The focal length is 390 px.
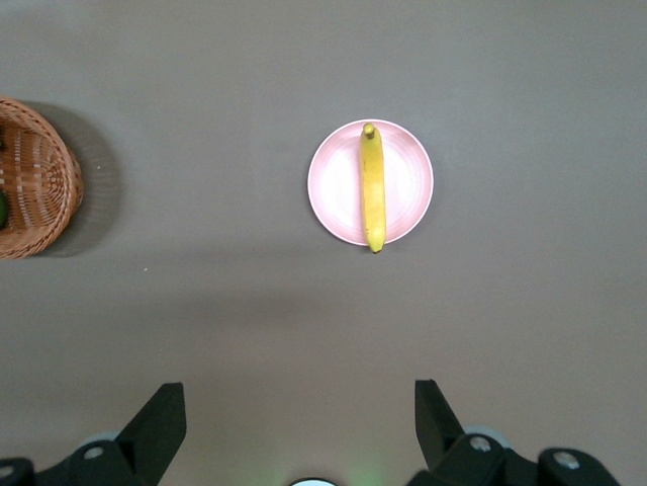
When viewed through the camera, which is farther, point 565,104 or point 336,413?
point 336,413

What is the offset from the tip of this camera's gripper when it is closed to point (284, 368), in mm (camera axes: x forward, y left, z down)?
(524, 62, 157)

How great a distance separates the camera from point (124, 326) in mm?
683

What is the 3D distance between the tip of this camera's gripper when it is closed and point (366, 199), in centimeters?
46.5

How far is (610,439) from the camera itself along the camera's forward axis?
0.69 m

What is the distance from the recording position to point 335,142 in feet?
2.01

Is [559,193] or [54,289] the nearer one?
[559,193]

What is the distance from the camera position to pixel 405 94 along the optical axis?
0.61 m

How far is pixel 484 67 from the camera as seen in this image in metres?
0.60

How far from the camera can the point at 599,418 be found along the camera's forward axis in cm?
68.9

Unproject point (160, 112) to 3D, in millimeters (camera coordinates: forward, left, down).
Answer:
(626, 267, -212)

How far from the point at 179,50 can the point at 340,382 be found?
610 millimetres

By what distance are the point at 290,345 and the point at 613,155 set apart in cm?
61.4

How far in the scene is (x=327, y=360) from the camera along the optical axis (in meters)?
0.68

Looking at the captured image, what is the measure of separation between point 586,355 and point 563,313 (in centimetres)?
9.0

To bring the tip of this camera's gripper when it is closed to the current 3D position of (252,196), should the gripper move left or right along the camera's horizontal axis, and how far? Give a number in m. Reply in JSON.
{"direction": "left", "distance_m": 0.110}

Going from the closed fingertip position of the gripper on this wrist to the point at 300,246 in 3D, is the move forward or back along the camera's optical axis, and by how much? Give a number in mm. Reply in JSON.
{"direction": "forward", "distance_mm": 491}

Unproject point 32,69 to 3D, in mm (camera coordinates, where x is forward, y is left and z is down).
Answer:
(619, 468, -280)

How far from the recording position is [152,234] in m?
0.66

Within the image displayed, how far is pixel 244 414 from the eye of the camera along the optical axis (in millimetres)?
703

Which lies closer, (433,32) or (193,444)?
(433,32)

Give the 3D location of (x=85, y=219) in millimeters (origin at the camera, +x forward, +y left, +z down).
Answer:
(655, 406, -43)

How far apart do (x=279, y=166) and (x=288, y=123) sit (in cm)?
7.0

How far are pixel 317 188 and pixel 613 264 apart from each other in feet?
1.67

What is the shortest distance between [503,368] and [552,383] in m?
0.09
